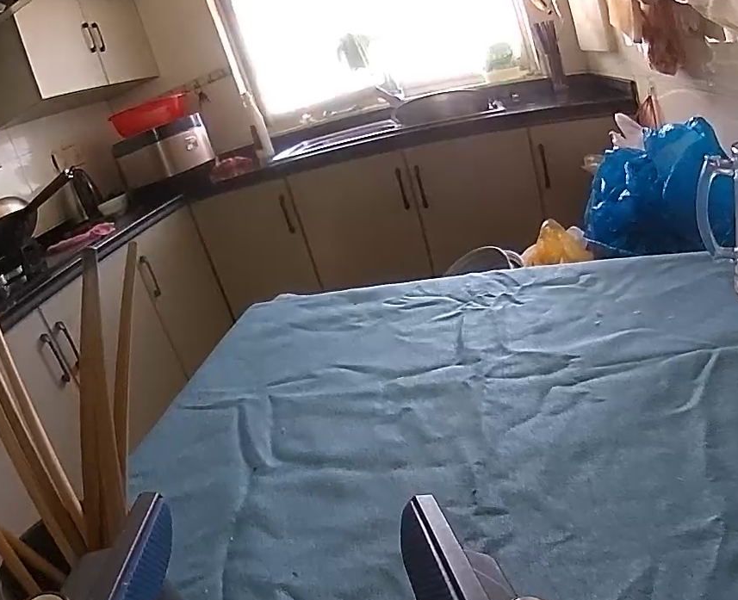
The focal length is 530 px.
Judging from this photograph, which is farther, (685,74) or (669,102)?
(669,102)

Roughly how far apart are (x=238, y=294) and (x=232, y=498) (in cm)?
150.1

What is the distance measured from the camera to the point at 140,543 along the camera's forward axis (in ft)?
0.287

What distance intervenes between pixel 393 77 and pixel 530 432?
169.2cm

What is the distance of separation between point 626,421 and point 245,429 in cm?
31.0

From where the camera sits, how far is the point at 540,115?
1375 mm

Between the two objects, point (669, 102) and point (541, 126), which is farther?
point (541, 126)

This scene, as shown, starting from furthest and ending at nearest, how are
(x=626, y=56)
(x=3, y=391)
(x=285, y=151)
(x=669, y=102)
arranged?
(x=285, y=151)
(x=626, y=56)
(x=669, y=102)
(x=3, y=391)

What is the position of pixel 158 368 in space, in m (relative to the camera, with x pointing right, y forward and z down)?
(-0.595, 1.403, 0.189)

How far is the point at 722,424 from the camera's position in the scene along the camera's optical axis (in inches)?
12.28

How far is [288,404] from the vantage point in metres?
0.463

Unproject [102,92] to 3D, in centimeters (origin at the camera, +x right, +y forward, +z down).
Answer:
(-100.8, 178.6, -85.8)

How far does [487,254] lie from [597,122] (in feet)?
2.411

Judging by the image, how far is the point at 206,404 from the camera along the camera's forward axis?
0.492 m

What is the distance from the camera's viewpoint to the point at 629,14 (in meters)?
0.865

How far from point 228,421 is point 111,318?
3.121 ft

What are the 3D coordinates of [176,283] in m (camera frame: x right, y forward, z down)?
(-0.585, 1.550, -0.058)

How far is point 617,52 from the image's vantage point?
1330mm

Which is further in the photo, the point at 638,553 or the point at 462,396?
the point at 462,396

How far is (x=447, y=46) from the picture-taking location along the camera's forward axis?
1.894 metres

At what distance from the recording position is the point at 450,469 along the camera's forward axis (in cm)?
34.7

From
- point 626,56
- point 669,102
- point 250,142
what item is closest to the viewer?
point 669,102

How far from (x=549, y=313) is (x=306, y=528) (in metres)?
0.318
